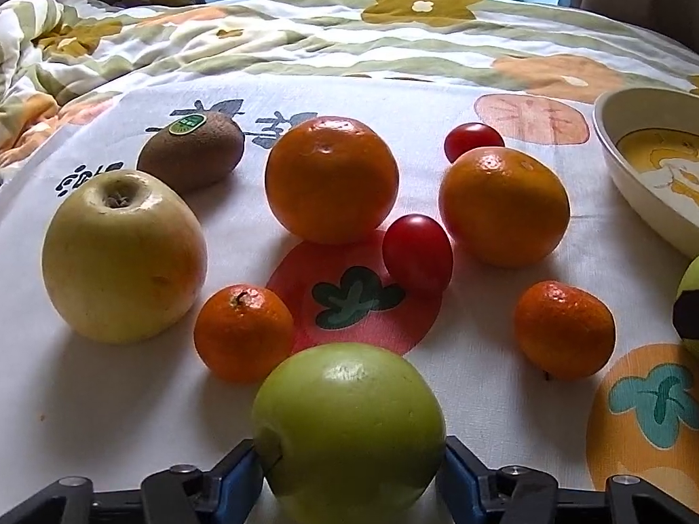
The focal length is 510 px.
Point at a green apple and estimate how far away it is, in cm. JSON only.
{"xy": [349, 435], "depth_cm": 11.9}
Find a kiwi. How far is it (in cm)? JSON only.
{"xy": [191, 150], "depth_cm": 25.3}
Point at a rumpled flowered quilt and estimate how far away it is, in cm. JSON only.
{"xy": [41, 48], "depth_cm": 88.3}
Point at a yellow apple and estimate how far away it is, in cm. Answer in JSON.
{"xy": [122, 255], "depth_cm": 17.4}
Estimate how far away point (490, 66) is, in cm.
77.9
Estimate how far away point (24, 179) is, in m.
0.297
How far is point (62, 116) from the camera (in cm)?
83.4
